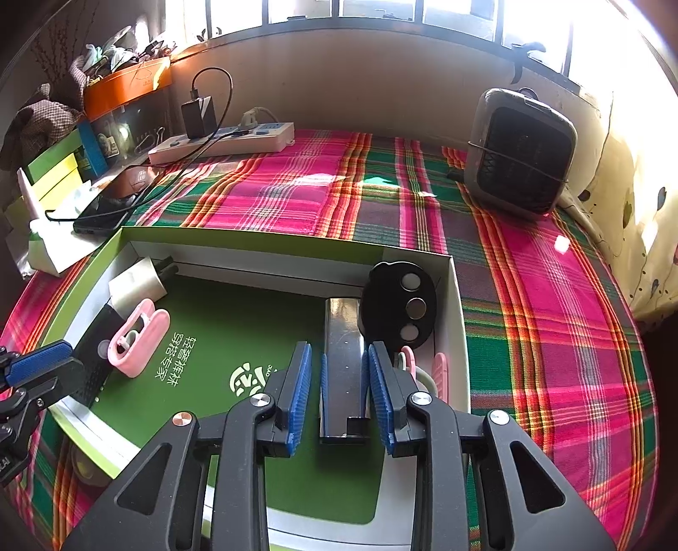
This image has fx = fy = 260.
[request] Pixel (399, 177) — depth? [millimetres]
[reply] 270
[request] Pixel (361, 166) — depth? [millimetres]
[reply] 284
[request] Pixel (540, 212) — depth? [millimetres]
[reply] 211
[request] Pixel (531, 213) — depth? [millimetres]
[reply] 219
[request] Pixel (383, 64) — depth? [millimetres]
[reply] 311
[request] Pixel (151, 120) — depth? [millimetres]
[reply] 381
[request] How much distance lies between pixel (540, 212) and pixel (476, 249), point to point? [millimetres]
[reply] 117
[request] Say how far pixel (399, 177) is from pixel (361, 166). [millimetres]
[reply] 47
